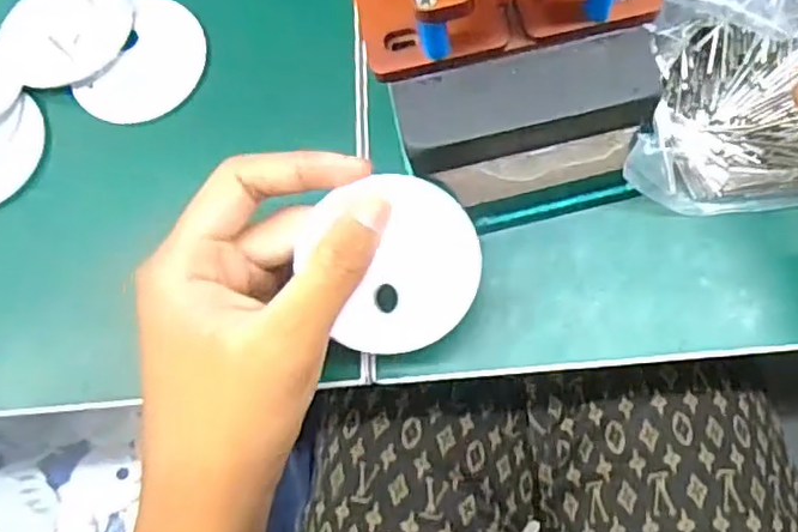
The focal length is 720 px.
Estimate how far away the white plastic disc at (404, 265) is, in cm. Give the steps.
Opposite edges: (292, 262), (483, 262)
Physical size ≈ 6.8 cm
Apparent size = 483 - 292 = 191 px
Distance = focal length * physical size / apparent size = 720 * 6.8 / 191 = 25.6 cm
